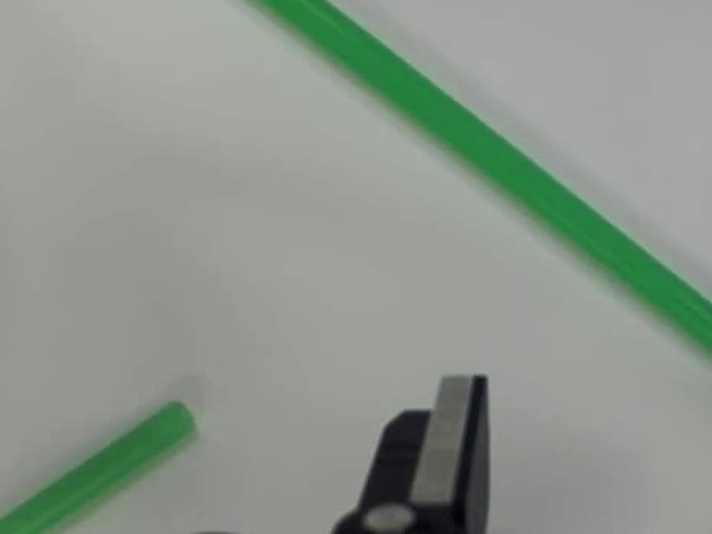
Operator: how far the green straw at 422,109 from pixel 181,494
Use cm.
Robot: 10.1 cm
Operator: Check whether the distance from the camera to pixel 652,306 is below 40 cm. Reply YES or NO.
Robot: YES
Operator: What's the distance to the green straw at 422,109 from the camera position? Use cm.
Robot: 22.0 cm
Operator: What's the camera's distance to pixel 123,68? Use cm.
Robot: 22.9 cm
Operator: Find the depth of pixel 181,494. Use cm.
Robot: 24.4 cm
